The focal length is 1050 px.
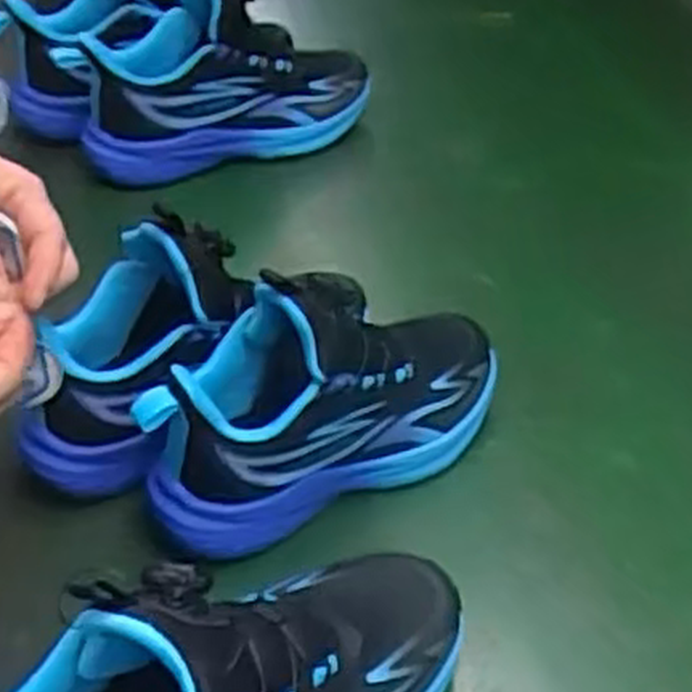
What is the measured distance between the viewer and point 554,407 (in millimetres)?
673

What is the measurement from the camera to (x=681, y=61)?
116.3 centimetres

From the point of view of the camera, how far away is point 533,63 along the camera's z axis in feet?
4.03

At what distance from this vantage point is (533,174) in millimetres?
847

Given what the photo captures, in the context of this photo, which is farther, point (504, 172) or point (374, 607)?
point (504, 172)

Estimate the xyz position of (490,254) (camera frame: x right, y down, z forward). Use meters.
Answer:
(0.108, -0.068, 0.779)

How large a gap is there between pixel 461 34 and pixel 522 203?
48.7 cm

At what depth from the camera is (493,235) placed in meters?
0.79

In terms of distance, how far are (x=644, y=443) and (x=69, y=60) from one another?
512 millimetres

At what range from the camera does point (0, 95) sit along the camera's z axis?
872 millimetres

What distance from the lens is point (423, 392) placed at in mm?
612

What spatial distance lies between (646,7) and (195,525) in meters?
0.84

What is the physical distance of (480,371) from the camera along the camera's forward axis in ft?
2.09

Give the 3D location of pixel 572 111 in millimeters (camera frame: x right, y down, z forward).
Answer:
(275, -284, 1254)

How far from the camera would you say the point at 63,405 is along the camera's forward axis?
572 millimetres

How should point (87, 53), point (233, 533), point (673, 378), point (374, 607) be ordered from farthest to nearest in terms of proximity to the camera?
point (87, 53) > point (673, 378) > point (233, 533) > point (374, 607)

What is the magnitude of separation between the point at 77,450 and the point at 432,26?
0.82 meters

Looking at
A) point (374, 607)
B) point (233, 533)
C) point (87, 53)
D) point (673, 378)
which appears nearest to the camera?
point (374, 607)

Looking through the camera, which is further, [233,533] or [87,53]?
[87,53]

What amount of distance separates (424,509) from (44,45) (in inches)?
18.85

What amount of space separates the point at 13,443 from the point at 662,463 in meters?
0.38

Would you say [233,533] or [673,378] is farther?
[673,378]

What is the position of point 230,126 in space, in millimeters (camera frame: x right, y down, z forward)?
(-93, -178, 844)
